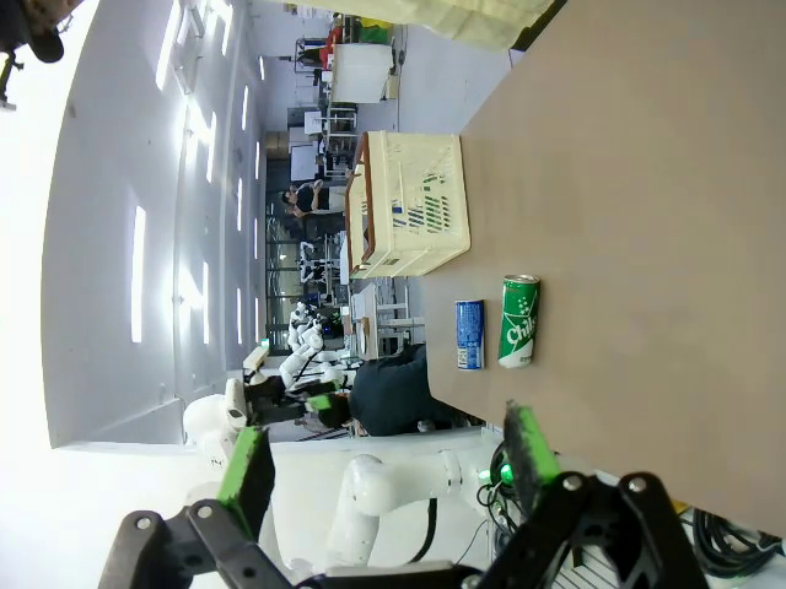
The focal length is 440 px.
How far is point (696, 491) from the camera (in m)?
0.322
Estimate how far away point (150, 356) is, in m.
3.072
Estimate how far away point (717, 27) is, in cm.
25.4
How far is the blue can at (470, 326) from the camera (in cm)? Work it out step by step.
Actual size ≈ 13.1 cm
Endpoints: (470, 301), (470, 369)
Apparent size = 369 - 301 = 68 px
Depth = focal length × actual size / apparent size = 440 × 13.1 / 68 = 84.8 cm
